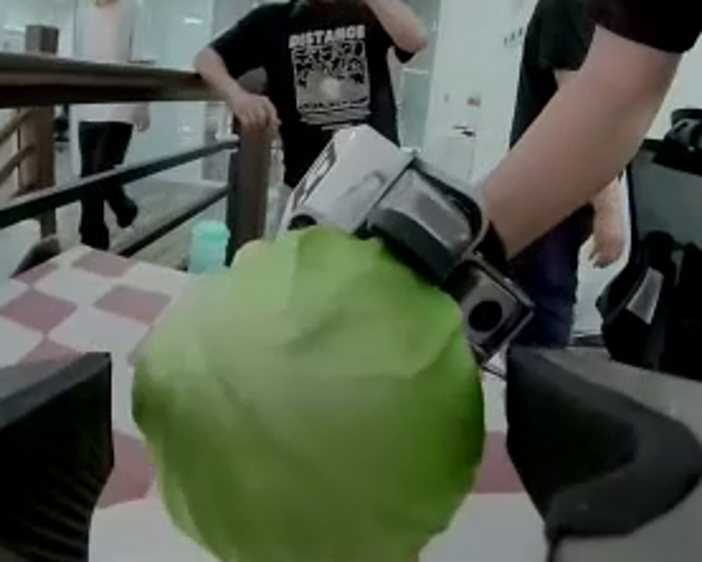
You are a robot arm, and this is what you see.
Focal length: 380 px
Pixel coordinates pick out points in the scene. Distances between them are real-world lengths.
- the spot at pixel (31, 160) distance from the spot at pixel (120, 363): 2.167 metres
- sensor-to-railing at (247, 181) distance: 1.339 metres
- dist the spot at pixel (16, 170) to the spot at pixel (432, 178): 2.347 metres
